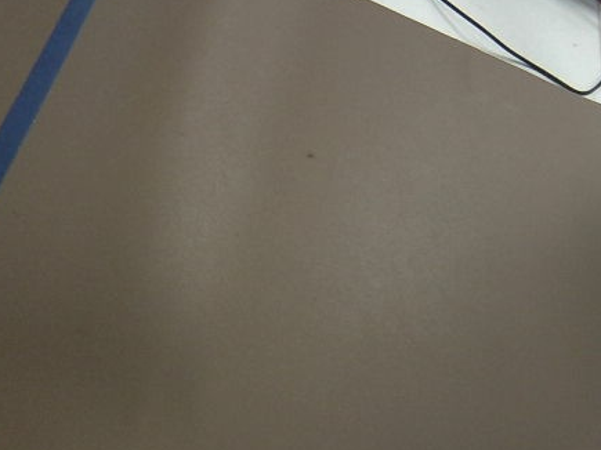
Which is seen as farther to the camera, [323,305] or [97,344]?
[323,305]

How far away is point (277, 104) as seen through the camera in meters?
0.306

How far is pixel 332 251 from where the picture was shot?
0.927ft

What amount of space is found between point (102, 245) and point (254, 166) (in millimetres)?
77

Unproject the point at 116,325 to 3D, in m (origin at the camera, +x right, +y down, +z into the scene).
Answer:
(-0.067, 0.037, 0.234)

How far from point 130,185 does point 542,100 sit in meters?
0.250

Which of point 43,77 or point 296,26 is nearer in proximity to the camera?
point 43,77

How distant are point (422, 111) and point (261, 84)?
0.293 ft

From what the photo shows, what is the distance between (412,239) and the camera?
302mm

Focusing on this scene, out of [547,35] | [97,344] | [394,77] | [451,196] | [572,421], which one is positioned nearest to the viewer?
[97,344]

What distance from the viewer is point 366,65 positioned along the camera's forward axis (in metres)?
0.340

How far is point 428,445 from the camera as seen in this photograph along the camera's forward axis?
260 mm

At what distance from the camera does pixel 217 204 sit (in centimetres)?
27.1

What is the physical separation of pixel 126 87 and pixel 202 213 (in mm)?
66

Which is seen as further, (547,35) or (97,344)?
(547,35)

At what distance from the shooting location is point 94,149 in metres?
0.261

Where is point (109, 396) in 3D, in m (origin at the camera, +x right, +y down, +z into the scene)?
(-0.066, 0.060, 0.223)

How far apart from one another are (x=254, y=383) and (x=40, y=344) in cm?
7.8

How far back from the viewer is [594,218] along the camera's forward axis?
0.354m

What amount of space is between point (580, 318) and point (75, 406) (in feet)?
0.784

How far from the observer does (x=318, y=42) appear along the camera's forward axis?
1.093 feet

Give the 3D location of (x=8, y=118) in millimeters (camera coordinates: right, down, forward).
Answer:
(-115, -42, 253)

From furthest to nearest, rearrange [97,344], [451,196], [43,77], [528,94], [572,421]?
[528,94] > [451,196] > [572,421] > [43,77] > [97,344]
